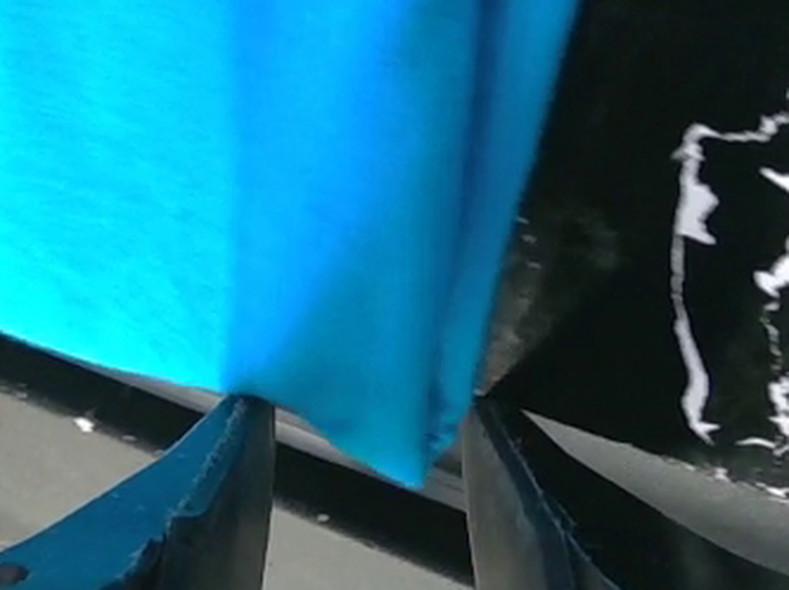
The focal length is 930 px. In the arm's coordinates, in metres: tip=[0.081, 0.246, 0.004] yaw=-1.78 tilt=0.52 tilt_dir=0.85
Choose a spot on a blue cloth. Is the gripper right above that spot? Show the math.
Blue cloth: at (126, 34)
Where the gripper would land: (365, 403)
Offset right in the image ≈ -0.022 m
Offset up in the image ≈ 0.064 m
Image right, in the arm's axes = (cos(yaw), sin(yaw)) = (cos(-1.78), sin(-1.78)) = (-0.208, -0.978)
Image up, in the arm's axes = (-sin(yaw), cos(yaw)) = (0.978, -0.208)
Move = offset right · image right + offset up · image up = -0.022 · (-0.208, -0.978) + 0.064 · (0.978, -0.208) = (0.067, 0.008) m
Goal = tip + move = (0.081, 0.246) + (0.067, 0.008) = (0.148, 0.254) m
Distance to move = √(0.067² + 0.008²) = 0.067 m
Lined up (within 0.02 m)? 0.067 ≥ 0.02, so no
